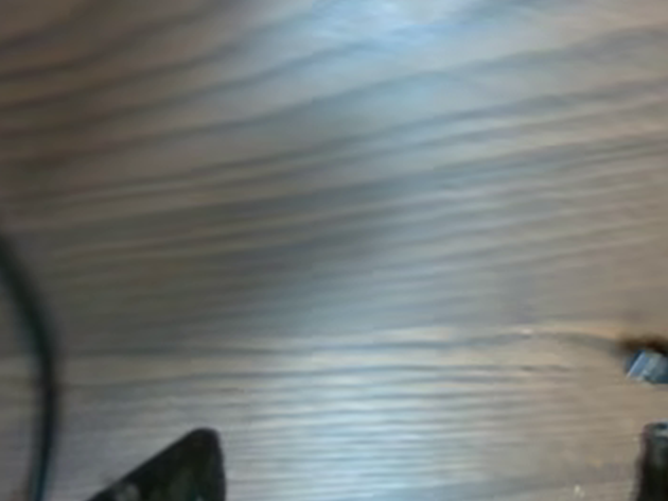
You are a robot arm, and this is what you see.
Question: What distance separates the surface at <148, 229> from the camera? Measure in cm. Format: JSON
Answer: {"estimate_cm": 20}

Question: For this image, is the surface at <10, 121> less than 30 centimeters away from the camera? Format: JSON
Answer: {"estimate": true}

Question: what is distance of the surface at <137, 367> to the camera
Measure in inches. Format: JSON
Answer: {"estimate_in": 9}

